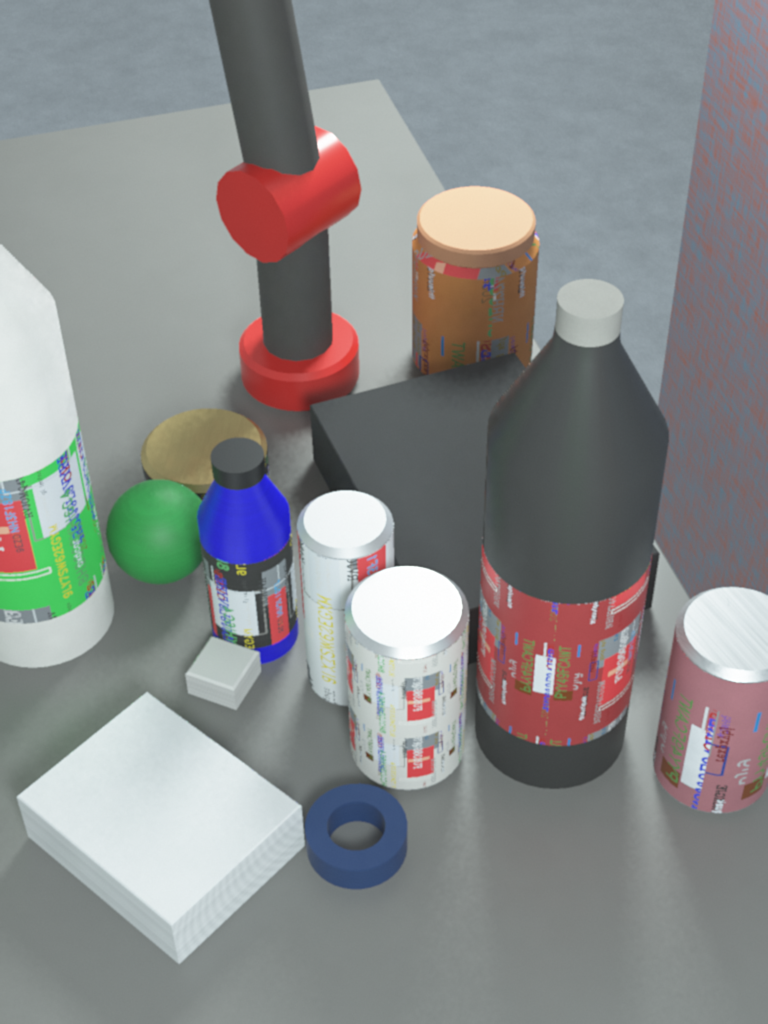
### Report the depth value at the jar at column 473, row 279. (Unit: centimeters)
107.6

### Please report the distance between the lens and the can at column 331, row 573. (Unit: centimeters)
85.9

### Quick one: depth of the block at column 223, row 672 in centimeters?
93.6

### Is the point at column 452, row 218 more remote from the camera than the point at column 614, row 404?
Yes

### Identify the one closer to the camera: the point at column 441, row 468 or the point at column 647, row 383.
point at column 441, row 468

